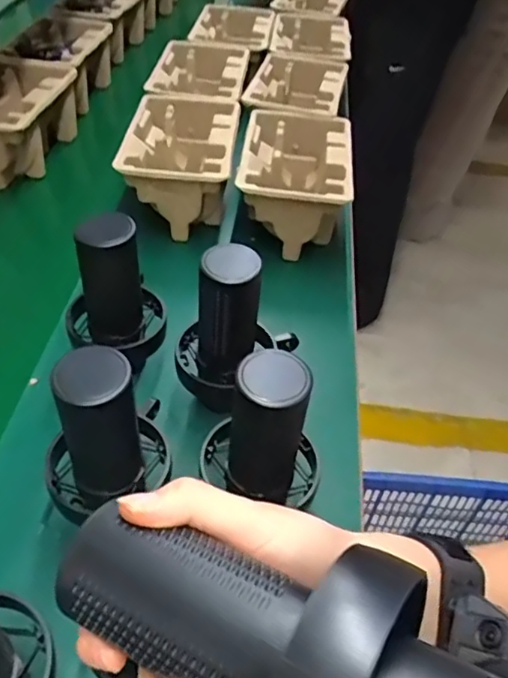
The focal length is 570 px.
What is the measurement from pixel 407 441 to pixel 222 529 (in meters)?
1.333

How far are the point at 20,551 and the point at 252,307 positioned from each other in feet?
0.926

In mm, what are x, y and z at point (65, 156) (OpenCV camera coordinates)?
(-303, -293, 923)

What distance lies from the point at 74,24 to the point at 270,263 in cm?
63.2

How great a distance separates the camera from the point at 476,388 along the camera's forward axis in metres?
1.819

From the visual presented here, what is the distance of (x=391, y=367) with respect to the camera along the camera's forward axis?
1720mm

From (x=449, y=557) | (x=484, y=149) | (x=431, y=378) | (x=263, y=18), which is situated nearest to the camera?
(x=449, y=557)

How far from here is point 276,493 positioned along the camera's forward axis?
1.521 feet

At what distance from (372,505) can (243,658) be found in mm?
955

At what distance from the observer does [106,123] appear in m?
1.079

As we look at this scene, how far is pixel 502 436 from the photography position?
149.5 cm

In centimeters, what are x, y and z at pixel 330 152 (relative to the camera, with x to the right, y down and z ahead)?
(10.1, -24.4, 75.9)

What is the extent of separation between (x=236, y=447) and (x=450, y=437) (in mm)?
1199

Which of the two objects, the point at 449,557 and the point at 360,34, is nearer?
the point at 449,557

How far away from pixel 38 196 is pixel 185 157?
239 mm

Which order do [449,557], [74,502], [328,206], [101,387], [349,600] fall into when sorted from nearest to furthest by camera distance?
[349,600] < [449,557] < [101,387] < [74,502] < [328,206]

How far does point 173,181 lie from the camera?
702 millimetres

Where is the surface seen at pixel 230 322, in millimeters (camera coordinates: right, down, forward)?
(-20, -14, 494)

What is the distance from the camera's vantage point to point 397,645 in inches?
7.74

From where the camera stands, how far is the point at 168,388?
1.912ft

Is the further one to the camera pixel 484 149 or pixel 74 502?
pixel 484 149

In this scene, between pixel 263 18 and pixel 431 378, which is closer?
pixel 263 18

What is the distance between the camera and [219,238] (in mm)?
793
